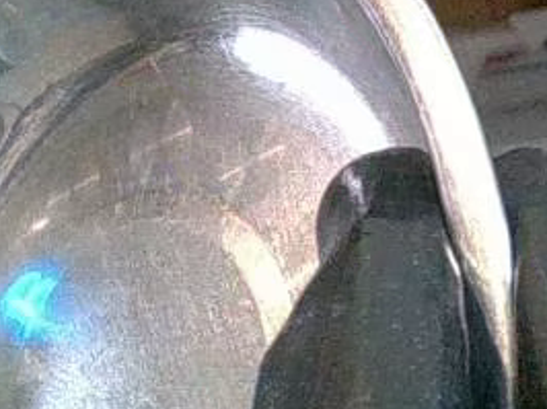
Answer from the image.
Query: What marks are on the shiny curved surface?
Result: fine scratches and bright reflections
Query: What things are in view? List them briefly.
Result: shiny metal bowl, dark gripper fingers
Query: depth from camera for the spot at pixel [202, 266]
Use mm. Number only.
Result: 142
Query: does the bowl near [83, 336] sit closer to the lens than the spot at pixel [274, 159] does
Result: no
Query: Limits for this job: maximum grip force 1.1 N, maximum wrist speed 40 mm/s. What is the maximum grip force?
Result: 1.1 N
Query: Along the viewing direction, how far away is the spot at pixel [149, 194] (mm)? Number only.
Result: 155
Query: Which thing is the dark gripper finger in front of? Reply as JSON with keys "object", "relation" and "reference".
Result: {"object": "dark gripper finger", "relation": "in front of", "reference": "shiny metal bowl"}
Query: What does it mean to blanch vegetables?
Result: boil briefly, then cool in ice water
